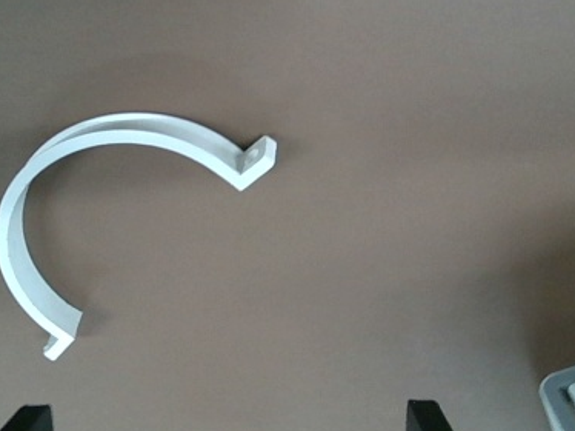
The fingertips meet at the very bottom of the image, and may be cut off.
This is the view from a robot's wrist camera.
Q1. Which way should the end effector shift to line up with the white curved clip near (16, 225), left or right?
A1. Left

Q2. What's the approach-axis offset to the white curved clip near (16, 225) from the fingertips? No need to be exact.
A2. 0.18 meters

